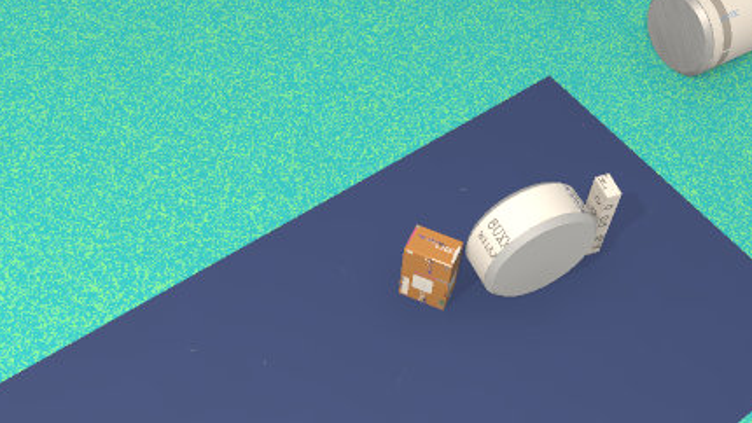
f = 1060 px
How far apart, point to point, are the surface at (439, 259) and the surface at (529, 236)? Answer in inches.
2.3
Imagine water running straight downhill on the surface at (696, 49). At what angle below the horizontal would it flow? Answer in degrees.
90
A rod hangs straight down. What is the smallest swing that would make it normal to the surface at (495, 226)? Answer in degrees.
46
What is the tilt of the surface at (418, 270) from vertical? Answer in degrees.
0
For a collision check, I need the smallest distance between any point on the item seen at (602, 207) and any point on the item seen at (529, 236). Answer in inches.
0.3
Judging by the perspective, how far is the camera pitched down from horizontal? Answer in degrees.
54
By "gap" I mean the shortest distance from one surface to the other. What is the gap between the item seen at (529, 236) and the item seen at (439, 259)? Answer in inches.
0.2
